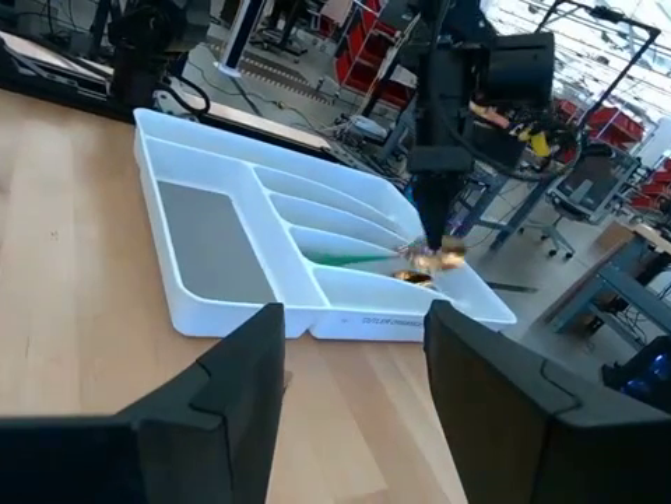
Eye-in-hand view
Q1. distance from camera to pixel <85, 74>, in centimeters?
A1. approximately 56.2 cm

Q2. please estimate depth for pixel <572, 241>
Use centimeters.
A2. approximately 445.5 cm

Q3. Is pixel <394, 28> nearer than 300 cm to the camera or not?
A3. no

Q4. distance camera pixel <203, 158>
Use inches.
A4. approximately 19.7 in

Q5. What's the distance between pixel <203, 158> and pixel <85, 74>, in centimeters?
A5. approximately 22.2 cm

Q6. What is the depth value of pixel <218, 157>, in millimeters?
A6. approximately 507 mm

